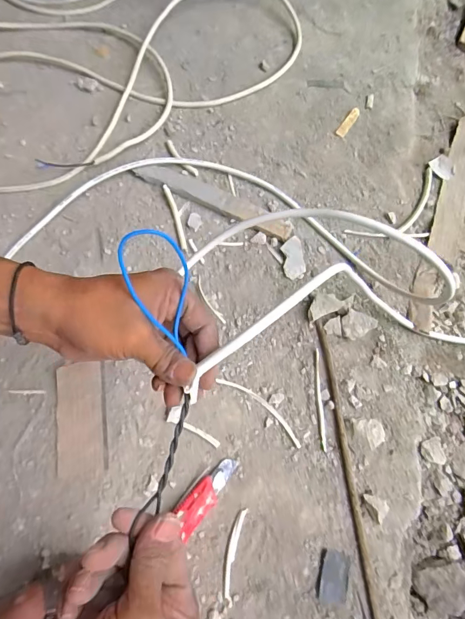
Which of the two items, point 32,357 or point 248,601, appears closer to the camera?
point 248,601

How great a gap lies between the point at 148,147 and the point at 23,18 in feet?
1.209

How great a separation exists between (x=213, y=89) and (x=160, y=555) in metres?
0.675

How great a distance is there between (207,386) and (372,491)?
30.9cm

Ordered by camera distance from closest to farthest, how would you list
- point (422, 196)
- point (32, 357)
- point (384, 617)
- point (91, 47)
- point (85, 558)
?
point (85, 558) < point (384, 617) < point (32, 357) < point (422, 196) < point (91, 47)

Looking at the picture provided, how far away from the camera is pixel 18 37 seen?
2.362 feet

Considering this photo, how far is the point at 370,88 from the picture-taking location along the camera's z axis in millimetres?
688

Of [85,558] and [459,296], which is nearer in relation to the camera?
[85,558]

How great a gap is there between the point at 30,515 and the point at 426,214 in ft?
2.194

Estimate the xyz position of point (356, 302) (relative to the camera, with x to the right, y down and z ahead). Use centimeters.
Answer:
(17.3, -1.0, 56.2)

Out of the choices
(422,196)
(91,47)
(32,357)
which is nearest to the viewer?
(32,357)

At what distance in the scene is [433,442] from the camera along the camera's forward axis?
516 mm

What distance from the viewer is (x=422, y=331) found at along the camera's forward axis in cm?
53.4

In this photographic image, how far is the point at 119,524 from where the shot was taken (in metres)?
0.284

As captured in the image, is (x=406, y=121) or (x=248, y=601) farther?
(x=406, y=121)

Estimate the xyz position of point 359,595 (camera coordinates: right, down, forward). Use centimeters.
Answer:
(14.4, 32.2, 46.6)

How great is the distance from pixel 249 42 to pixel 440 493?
2.525ft

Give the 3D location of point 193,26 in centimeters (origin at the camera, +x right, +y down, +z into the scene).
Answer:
(-6.8, -50.4, 71.8)

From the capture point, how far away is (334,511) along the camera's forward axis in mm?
489

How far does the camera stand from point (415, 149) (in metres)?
0.645

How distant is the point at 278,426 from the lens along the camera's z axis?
0.523 meters

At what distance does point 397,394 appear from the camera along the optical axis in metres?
0.525

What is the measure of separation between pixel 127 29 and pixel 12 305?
25.72 inches
